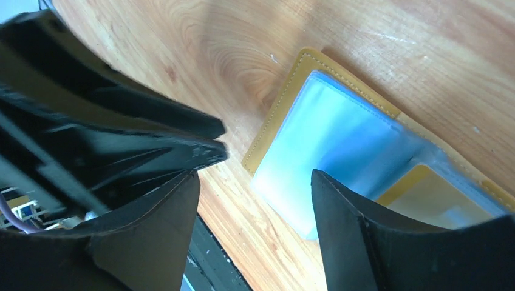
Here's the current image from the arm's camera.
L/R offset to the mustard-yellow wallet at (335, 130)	right 0.048 m
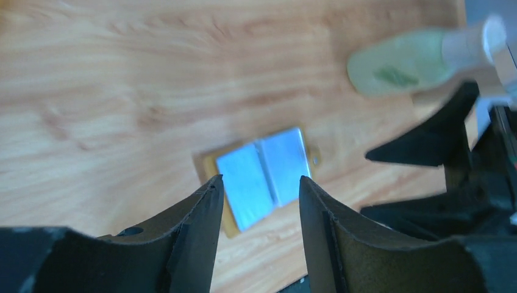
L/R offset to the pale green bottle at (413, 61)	right 0.189 m
